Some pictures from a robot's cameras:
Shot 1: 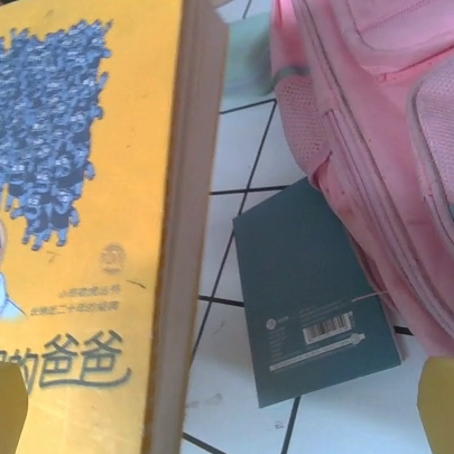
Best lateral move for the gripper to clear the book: right.
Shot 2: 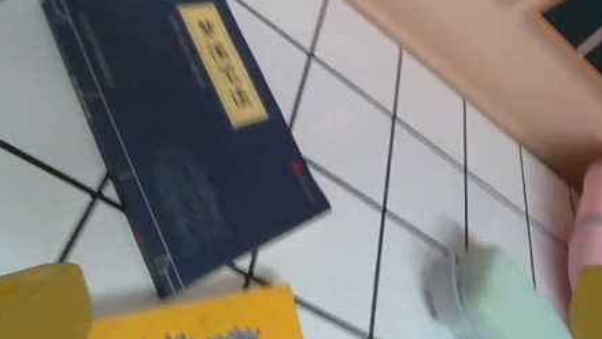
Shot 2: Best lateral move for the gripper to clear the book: right.
